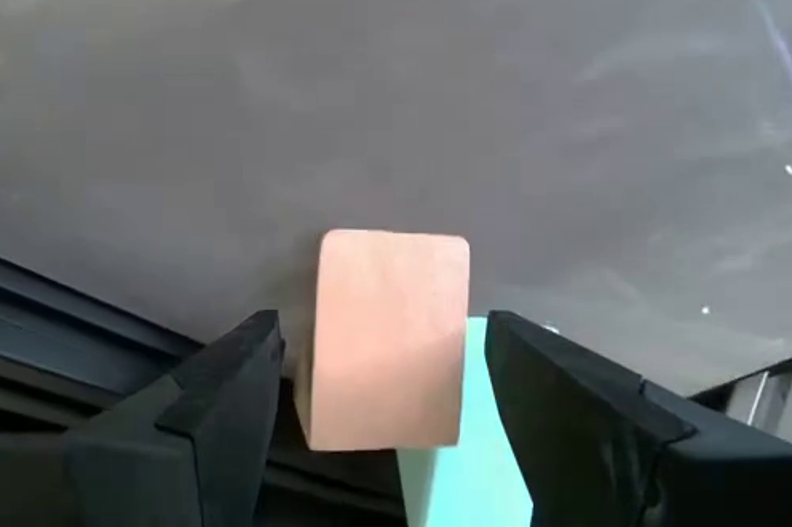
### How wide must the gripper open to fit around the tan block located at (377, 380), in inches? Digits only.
1.2

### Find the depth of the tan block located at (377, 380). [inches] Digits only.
3.9

